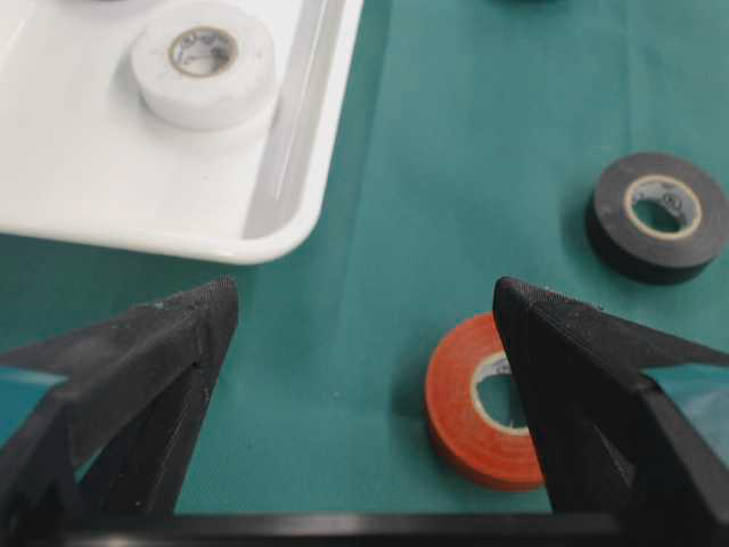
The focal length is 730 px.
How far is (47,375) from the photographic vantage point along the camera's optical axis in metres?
0.100

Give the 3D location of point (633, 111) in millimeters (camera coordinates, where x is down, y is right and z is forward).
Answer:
(-88, 157, 403)

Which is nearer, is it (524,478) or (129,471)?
(129,471)

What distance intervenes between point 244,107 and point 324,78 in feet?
0.151

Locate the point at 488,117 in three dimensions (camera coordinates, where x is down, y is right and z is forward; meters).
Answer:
(-0.083, 0.074, 0.399)

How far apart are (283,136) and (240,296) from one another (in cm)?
9.6

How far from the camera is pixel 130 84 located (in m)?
0.402

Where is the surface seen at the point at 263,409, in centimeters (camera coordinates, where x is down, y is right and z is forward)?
(6.2, -3.9, 31.7)

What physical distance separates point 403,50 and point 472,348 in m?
0.195

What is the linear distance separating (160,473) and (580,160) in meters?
0.316

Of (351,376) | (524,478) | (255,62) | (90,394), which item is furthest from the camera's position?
(255,62)

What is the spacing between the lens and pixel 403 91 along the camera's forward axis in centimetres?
40.6

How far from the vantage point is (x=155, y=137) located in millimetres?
385

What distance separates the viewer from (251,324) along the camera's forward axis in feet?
1.103

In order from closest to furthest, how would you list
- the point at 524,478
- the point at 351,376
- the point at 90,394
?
the point at 90,394 < the point at 524,478 < the point at 351,376

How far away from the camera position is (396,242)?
359mm

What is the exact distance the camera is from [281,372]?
326 millimetres

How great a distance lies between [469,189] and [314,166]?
91 millimetres

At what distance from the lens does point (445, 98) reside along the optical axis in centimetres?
40.4

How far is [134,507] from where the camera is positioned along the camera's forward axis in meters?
0.123

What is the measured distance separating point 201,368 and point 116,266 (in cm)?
22.3

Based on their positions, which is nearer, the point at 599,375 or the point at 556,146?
the point at 599,375

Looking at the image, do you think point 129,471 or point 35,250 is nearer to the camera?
point 129,471
